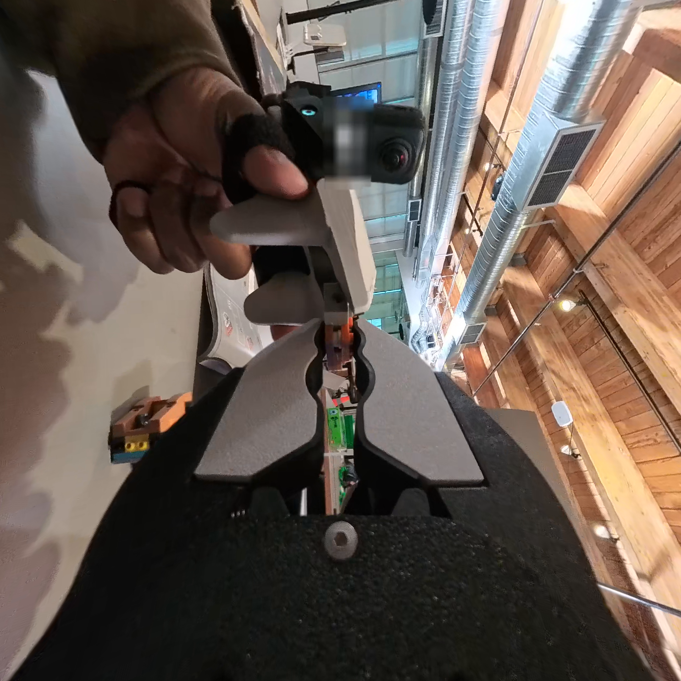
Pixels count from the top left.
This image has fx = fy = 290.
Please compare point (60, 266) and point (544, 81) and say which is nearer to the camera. point (60, 266)
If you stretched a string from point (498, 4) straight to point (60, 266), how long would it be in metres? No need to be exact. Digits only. 5.1
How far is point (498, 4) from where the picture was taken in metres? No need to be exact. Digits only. 3.2
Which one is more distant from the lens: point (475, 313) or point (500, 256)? point (475, 313)
